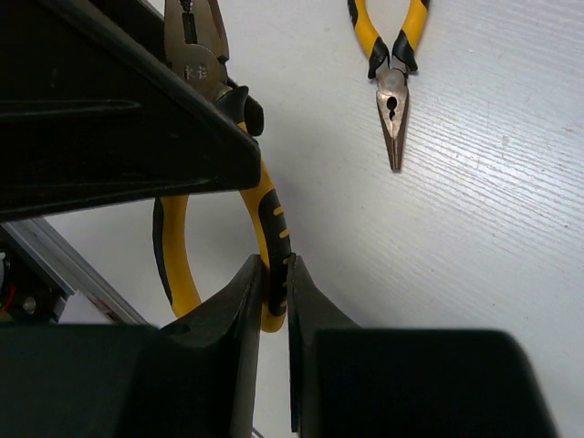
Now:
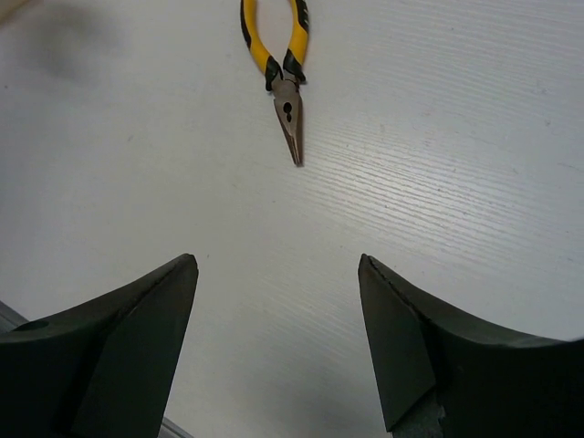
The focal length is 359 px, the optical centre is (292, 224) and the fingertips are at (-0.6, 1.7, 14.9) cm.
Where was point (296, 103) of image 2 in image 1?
[402, 99]
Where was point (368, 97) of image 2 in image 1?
[493, 99]
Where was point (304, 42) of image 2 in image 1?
[421, 22]
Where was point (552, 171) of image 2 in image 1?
out of view
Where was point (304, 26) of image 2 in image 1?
[424, 2]
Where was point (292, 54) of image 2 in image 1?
[405, 37]
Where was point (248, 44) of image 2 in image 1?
[353, 20]
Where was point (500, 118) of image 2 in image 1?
out of view
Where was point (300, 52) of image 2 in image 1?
[415, 35]
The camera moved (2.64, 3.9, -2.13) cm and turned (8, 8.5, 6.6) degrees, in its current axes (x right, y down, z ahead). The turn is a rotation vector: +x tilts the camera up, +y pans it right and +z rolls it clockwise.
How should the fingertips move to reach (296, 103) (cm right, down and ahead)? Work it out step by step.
In image 1: (402, 99)
Lens distortion: small
Corrected for the turn = (402, 99) rotated by (-8, -8.5, -6.6) degrees = (332, 148)
Shift in y = 148 - 103 = 45 px
Pixels from centre = 148 - 224 = -76 px
Depth = (focal length * move down - pixels from centre * move ahead) / shift = (359 * 3.9 - (-76) * (-2.13)) / 45 = (1400.1 - 161.88) / 45 = 1238.22 / 45 = 27.5 cm
Right of the camera = (x - centre x) * depth / focal length = (296 - 292) * 27.5 / 359 = 0.3 cm
Down from the camera = (y - centre y) * depth / focal length = (103 - 224) * 27.5 / 359 = -9.3 cm
Offset = (right, down, depth) - fingertips = (0.3, -9.3, 27.5) - (-0.6, 1.7, 14.9) = (0.9, -11.0, 12.6) cm
Is that point where the fingertips would close? no
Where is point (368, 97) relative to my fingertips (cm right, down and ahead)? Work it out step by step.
In image 1: (493, 99)
Lens distortion: small
Corrected for the turn = (493, 99) rotated by (-8, -8.5, -6.6) degrees = (411, 142)
Shift in y = 142 - 97 = 45 px
Pixels from centre = 142 - 224 = -82 px
Depth = (focal length * move down - pixels from centre * move ahead) / shift = (359 * 3.9 - (-82) * (-2.13)) / 45 = (1400.1 - 174.66) / 45 = 1225.44 / 45 = 27.2 cm
Right of the camera = (x - centre x) * depth / focal length = (368 - 292) * 27.2 / 359 = 5.8 cm
Down from the camera = (y - centre y) * depth / focal length = (97 - 224) * 27.2 / 359 = -9.6 cm
Offset = (right, down, depth) - fingertips = (5.8, -9.6, 27.2) - (-0.6, 1.7, 14.9) = (6.4, -11.3, 12.3) cm
Is that point where the fingertips would close? no
